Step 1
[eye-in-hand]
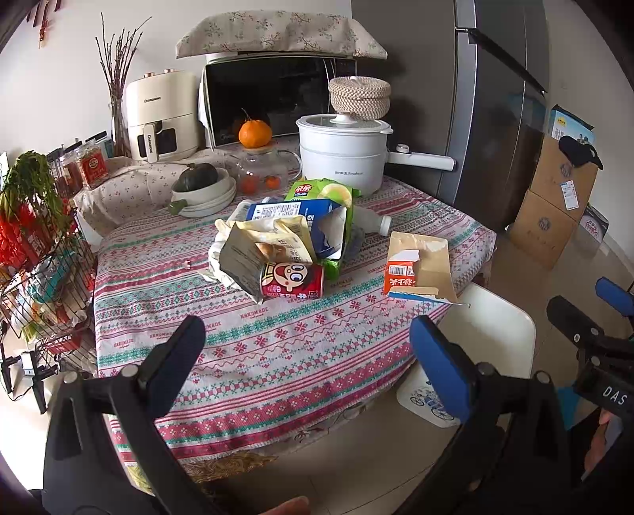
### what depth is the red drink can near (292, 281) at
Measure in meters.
around 0.325 meters

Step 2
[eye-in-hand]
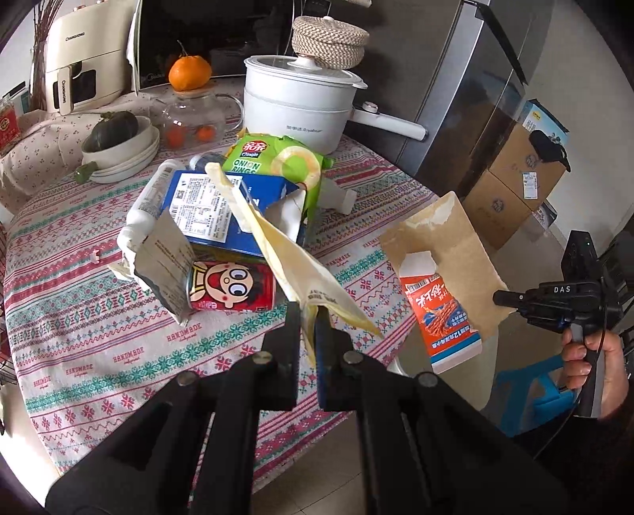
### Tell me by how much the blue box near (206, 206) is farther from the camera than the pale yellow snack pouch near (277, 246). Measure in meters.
around 0.123 meters

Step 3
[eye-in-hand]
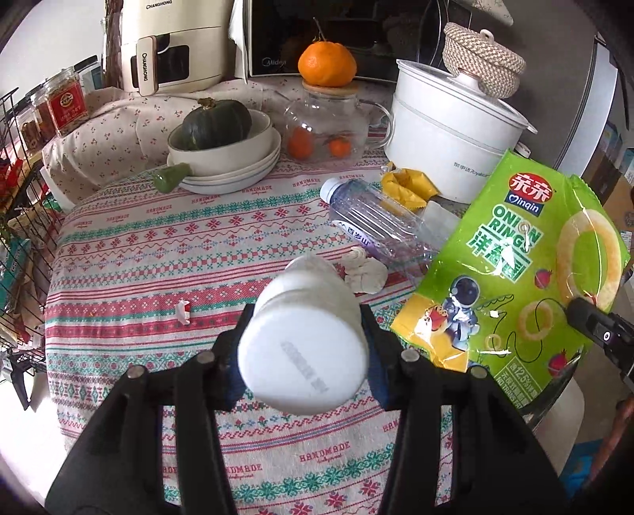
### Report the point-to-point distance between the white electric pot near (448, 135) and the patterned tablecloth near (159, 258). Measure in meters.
around 0.389 meters

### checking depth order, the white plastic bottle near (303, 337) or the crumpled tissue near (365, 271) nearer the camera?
the white plastic bottle

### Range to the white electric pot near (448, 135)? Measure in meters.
around 0.255 meters

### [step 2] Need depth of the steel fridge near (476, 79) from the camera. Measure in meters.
around 0.396 meters

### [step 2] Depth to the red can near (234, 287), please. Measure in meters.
around 0.219 meters

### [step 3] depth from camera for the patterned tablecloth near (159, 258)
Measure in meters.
around 0.242 meters

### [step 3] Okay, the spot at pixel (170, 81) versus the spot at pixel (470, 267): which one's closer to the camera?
the spot at pixel (470, 267)

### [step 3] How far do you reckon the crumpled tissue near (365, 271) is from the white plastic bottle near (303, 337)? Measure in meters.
around 0.171 meters

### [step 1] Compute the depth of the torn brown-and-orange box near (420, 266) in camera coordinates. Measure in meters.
around 0.396 meters

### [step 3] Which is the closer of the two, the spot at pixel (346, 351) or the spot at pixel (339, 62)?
the spot at pixel (346, 351)

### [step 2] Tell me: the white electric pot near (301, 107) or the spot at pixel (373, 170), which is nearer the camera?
the white electric pot near (301, 107)

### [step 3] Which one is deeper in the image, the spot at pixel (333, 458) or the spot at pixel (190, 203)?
the spot at pixel (190, 203)

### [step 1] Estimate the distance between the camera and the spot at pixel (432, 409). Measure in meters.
around 0.380 meters

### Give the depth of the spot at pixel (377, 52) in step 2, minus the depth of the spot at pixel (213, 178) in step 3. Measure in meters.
0.243 meters

